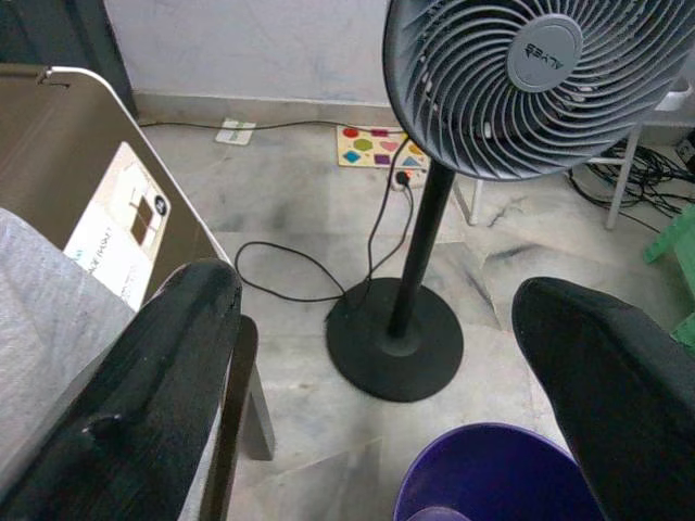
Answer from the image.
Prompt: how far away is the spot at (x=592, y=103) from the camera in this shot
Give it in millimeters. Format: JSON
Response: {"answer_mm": 392}

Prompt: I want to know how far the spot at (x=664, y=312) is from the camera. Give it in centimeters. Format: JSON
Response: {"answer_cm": 104.8}

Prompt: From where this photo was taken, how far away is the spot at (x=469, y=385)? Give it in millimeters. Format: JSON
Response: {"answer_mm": 893}

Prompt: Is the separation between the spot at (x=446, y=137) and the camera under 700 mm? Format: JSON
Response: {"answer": true}

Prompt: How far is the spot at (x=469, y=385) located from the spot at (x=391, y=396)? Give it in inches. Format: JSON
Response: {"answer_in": 6.6}

